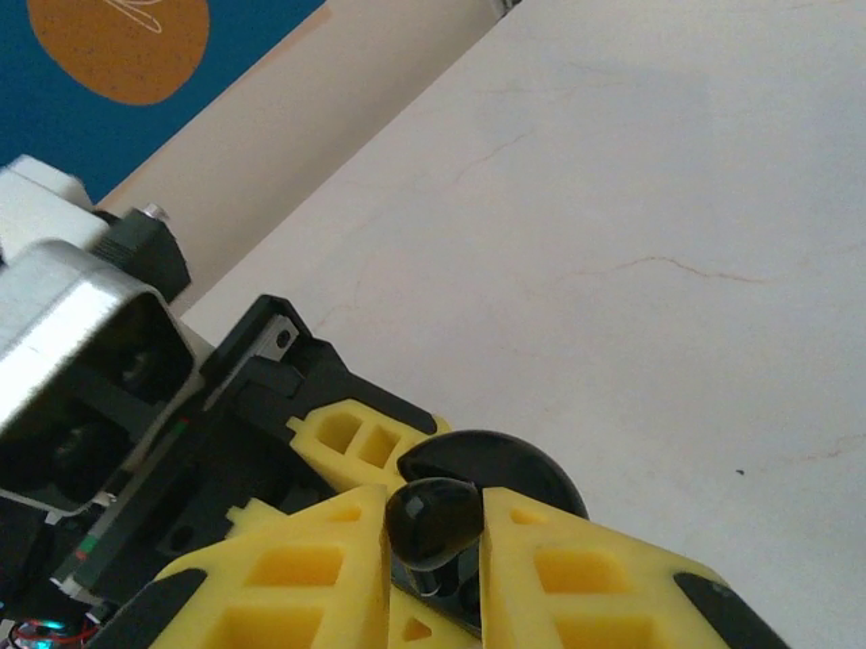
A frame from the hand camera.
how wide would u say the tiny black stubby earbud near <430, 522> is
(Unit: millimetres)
14 mm
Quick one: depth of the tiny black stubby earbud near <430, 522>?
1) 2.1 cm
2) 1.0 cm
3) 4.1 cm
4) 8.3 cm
4
